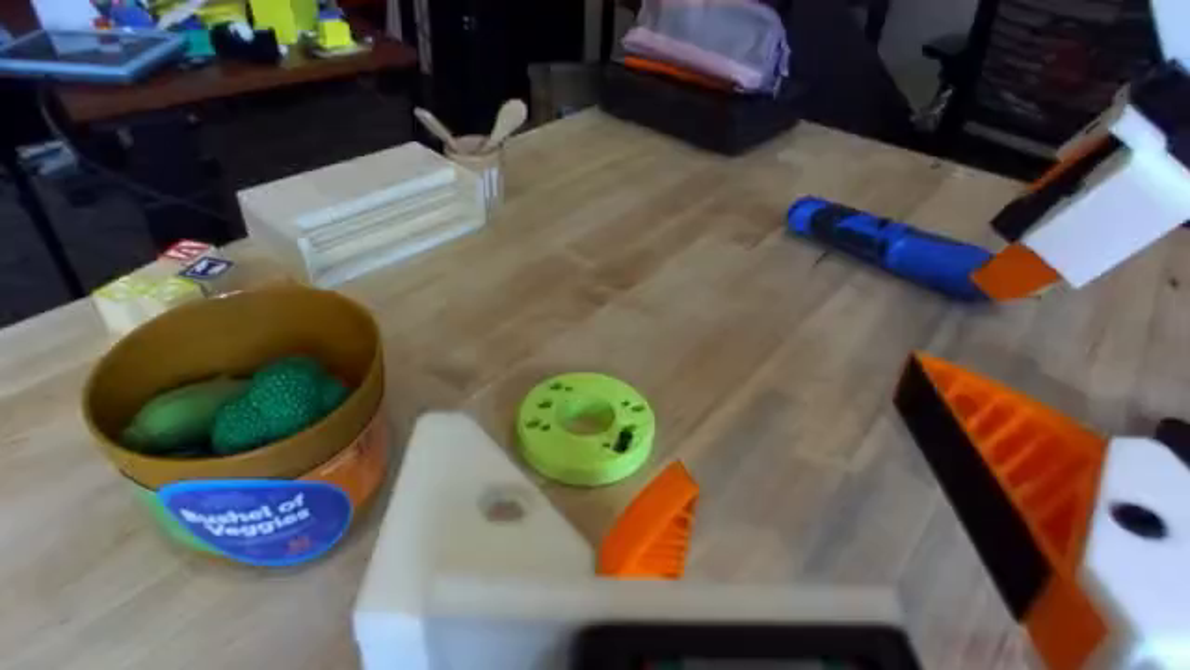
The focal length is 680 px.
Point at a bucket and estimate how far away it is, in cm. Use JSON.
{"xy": [238, 442], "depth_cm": 30.3}
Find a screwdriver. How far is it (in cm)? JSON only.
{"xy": [891, 246], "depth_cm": 61.3}
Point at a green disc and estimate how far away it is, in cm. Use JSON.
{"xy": [586, 427], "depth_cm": 44.1}
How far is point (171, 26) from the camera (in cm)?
131.4
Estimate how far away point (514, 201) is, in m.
0.710
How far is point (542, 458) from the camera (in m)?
0.406
